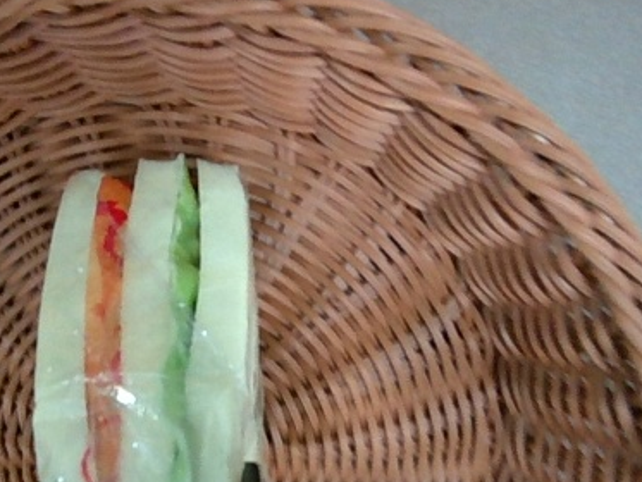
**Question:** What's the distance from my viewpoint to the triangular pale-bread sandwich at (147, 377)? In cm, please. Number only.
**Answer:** 13.6

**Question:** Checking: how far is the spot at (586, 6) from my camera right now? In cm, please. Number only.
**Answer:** 20.1

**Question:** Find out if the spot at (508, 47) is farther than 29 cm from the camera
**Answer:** No.

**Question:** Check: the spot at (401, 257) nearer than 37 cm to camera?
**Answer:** Yes.

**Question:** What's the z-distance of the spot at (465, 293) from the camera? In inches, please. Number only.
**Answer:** 8.1

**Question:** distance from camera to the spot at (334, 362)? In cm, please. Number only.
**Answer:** 20.6

